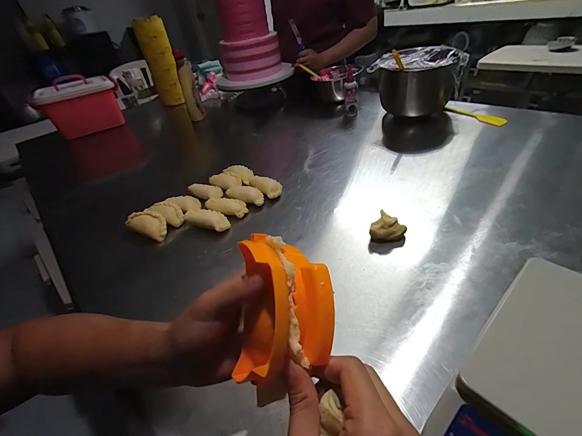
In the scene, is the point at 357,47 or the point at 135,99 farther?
the point at 135,99

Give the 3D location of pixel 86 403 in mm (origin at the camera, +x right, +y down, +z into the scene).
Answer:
(-785, 715, 1088)

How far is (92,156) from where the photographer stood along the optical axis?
1.134 metres

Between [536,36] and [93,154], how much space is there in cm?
289.0

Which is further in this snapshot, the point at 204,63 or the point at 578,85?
the point at 578,85

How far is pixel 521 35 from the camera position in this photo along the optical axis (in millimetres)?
2077

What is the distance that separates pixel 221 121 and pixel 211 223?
740 mm

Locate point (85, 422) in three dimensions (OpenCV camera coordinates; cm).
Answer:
(-76.7, 76.1, 105.3)

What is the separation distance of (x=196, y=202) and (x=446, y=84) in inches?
25.70

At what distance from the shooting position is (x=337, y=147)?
0.715 metres

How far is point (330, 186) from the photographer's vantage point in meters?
0.578

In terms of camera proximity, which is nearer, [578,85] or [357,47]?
[357,47]

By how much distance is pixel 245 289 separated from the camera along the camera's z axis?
0.662ft

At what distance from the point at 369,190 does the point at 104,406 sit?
1.290 meters

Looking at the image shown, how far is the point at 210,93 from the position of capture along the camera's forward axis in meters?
1.235

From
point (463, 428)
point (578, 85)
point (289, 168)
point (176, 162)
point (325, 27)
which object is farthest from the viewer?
point (578, 85)

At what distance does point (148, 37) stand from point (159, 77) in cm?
16.9

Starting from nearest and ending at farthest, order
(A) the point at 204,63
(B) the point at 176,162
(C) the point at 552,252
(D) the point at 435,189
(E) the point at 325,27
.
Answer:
(C) the point at 552,252 < (D) the point at 435,189 < (E) the point at 325,27 < (B) the point at 176,162 < (A) the point at 204,63

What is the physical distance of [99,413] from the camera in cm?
107.7

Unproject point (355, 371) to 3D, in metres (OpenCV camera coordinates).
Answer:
(0.040, 0.095, 0.175)

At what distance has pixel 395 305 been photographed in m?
0.384

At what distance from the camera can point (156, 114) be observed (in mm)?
1287

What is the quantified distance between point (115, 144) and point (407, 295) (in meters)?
1.196
